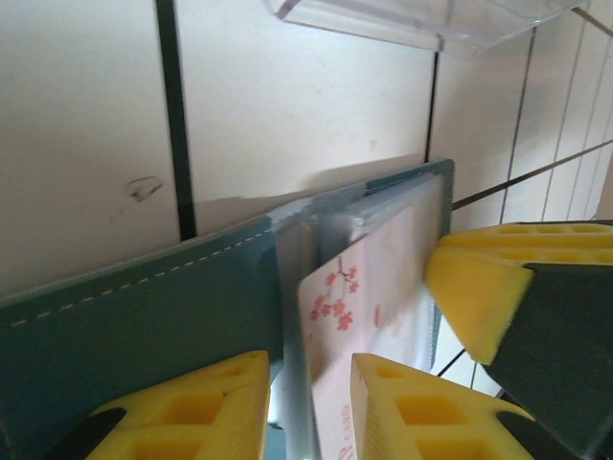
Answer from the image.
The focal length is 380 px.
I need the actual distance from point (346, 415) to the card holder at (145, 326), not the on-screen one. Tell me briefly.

About 7.0 cm apart.

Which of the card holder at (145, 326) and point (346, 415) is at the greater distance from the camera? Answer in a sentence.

Point (346, 415) is the more distant one.

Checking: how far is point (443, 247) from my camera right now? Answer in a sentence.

The camera is 13.7 cm from point (443, 247).

